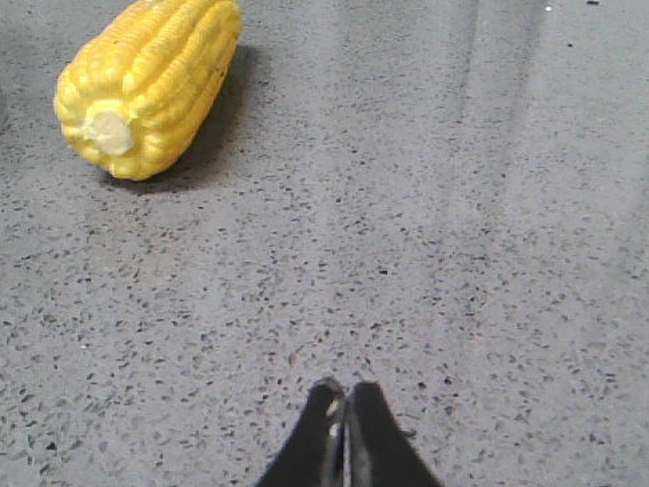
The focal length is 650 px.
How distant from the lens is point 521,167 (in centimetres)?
28.1

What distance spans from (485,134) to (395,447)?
240mm

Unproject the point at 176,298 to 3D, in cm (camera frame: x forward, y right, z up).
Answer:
(20.7, -4.6, -1.7)

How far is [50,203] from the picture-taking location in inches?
9.74

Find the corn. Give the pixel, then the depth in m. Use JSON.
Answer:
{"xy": [150, 76], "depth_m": 0.234}

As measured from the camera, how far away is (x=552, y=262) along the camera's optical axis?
22.7 centimetres

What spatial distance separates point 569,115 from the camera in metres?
0.326

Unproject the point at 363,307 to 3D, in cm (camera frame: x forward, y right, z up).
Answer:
(20.6, 1.2, -2.0)

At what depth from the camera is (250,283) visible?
21.3cm

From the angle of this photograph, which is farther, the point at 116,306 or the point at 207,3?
the point at 207,3

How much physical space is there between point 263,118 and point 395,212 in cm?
9.6

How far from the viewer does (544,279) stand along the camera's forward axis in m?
0.219

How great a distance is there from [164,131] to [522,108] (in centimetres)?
18.6

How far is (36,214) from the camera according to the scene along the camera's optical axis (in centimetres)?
24.2

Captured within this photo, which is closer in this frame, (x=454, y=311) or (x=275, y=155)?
(x=454, y=311)

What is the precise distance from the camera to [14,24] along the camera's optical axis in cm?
40.1

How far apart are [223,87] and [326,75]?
2.25 inches

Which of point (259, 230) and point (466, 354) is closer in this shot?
point (466, 354)
